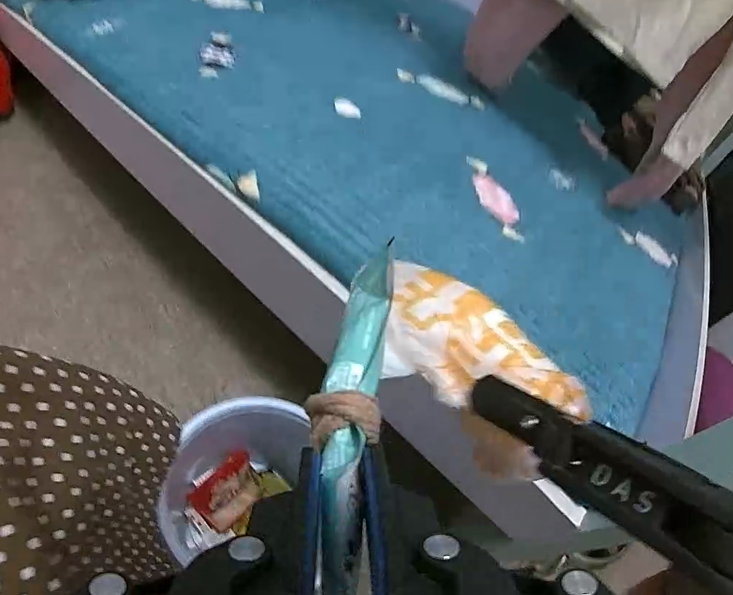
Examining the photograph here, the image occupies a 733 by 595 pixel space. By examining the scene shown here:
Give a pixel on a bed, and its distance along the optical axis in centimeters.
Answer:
[406, 152], 61.3 centimeters

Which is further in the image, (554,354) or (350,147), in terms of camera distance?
(350,147)

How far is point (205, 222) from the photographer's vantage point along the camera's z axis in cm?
57.0

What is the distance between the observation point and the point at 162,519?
400 millimetres

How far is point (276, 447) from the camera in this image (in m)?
0.614

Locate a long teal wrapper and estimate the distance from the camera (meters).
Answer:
(358, 328), 0.141 meters

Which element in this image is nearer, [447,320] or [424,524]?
[424,524]

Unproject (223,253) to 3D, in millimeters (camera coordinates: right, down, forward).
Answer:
(-193, -63, 585)

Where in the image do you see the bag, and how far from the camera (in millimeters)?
[487, 336], 195 millimeters

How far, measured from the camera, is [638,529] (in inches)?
3.64

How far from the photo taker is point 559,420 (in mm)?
132

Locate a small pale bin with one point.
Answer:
(186, 452)

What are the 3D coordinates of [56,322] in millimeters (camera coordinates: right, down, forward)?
(-602, 34, 722)

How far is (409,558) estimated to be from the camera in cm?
7.2

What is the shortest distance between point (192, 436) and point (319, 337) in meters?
0.197

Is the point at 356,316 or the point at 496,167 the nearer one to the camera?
the point at 356,316

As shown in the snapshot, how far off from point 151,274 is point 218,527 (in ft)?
1.732

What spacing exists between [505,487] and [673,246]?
68.2 centimetres

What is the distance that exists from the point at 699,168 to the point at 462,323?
1.140 metres

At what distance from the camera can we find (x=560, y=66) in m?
1.023

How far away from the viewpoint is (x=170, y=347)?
2.568 ft
